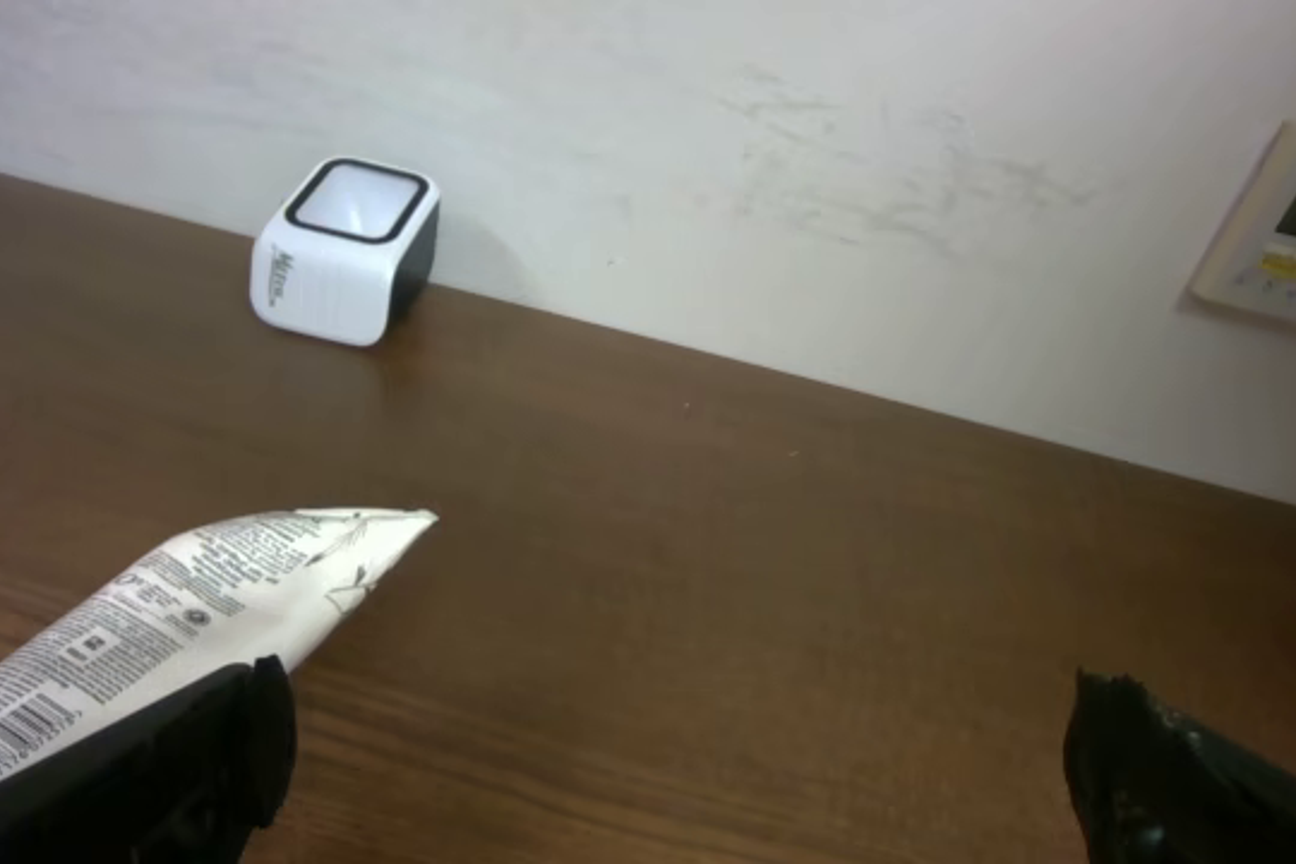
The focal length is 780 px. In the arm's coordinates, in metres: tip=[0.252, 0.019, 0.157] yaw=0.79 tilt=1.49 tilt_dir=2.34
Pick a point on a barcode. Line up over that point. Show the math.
Barcode: at (34, 721)
Going straight down, the gripper lands: below the picture
Gap right in the picture ≈ -0.143 m
Gap up in the picture ≈ 0.073 m
Picture right, in the arm's axes = (cos(yaw), sin(yaw)) = (cos(0.79), sin(0.79)) = (0.704, 0.710)
Picture up, in the arm's axes = (-sin(yaw), cos(yaw)) = (-0.710, 0.704)
Move = gap right × picture right + gap up × picture up = -0.143 × (0.704, 0.710) + 0.073 × (-0.710, 0.704) = (-0.153, -0.050) m
Target = tip + move = (0.252, 0.019) + (-0.153, -0.050) = (0.099, -0.031) m
Length of the move = √((-0.153)² + (-0.050)²) = 0.161 m
Lined up before moving (within 0.02 m)? 0.161 ≥ 0.02, so no
